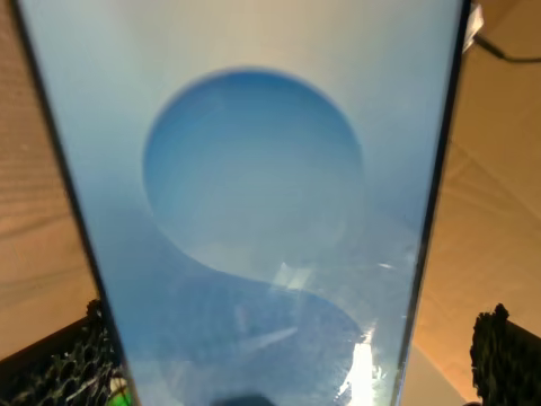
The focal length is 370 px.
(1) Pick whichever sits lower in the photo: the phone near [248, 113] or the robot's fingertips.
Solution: the robot's fingertips
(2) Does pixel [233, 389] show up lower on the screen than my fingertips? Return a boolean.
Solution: true
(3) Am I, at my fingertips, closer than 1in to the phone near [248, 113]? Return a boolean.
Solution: false
